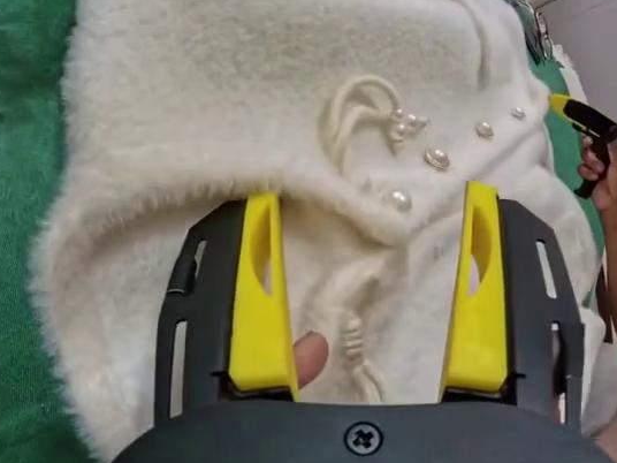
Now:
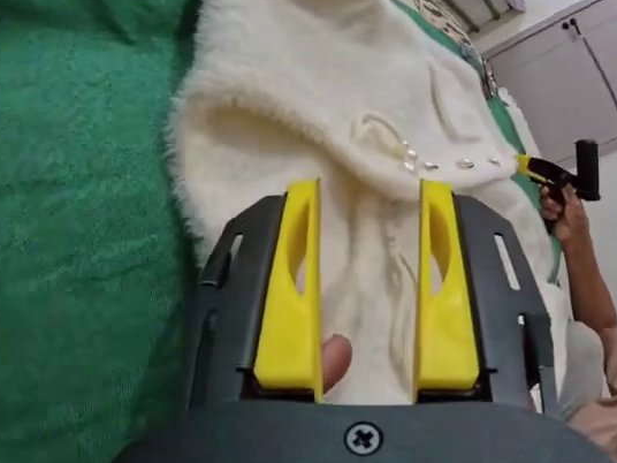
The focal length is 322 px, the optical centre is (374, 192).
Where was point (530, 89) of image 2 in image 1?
[587, 43]
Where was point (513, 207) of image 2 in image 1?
[558, 220]
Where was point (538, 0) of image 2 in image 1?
out of view
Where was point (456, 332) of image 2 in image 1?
moved
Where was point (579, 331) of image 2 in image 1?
[612, 357]
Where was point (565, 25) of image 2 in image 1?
out of view
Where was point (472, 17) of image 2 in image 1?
out of view
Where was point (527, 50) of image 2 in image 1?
out of view
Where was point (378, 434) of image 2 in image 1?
on the gripper
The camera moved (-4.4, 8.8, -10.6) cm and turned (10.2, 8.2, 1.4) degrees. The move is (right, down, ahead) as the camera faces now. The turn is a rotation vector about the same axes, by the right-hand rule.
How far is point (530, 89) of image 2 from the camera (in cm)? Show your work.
Same point in image 1: (587, 43)
Lens distortion: too large to triangulate
Depth by eye ~ 252.2 cm
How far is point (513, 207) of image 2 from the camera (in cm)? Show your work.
Same point in image 1: (558, 220)
Lens distortion: too large to triangulate
Depth by eye ~ 56.4 cm
